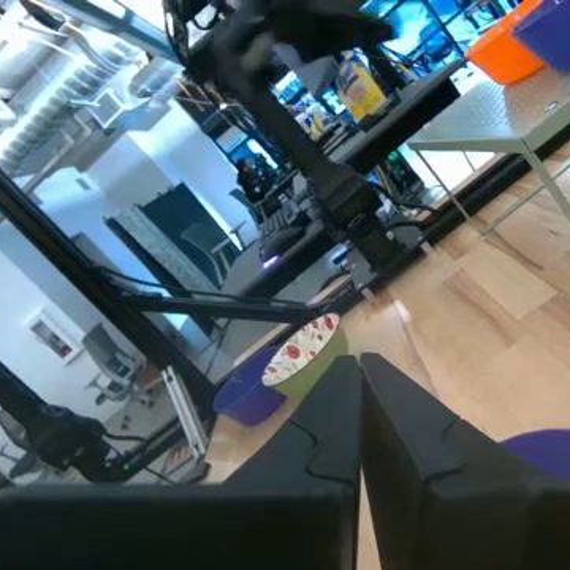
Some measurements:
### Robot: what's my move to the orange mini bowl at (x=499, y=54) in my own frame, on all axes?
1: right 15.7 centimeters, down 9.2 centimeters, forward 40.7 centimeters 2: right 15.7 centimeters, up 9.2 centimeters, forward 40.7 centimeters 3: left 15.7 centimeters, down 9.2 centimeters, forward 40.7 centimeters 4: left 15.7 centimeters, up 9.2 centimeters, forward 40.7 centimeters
2

